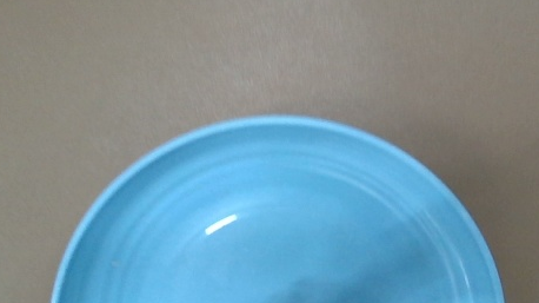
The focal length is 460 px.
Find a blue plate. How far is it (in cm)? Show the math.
Location: (292, 218)
Endpoints: (59, 272), (501, 291)
Span in the image = sqrt((501 - 59)**2 + (291 - 272)**2) = 442 px
True span ~ 18.7 cm
Distance from the camera = focal length * true span / span in the image = 460 * 18.7 / 442 = 19.5 cm
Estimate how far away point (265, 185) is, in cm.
20.6
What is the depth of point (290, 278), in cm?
21.3
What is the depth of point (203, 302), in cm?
21.5
